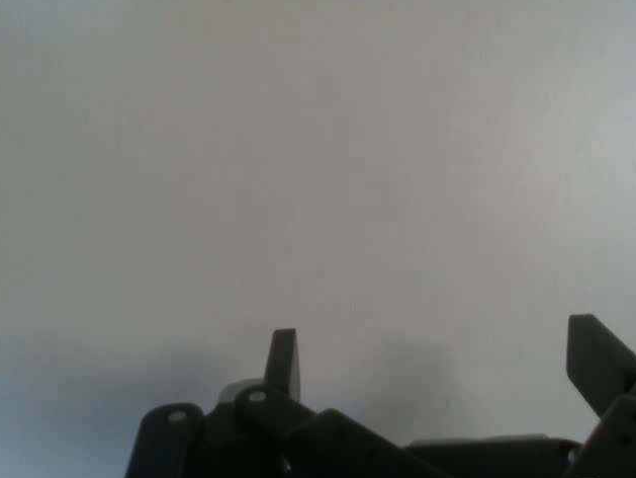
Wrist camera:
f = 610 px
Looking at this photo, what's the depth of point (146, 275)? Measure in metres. 0.281 m
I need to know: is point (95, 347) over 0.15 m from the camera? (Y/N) Y
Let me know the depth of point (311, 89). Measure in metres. 0.283 m
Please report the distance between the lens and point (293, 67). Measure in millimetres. 284 mm
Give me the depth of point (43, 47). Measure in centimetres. 28.8 cm
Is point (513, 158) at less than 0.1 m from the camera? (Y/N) N
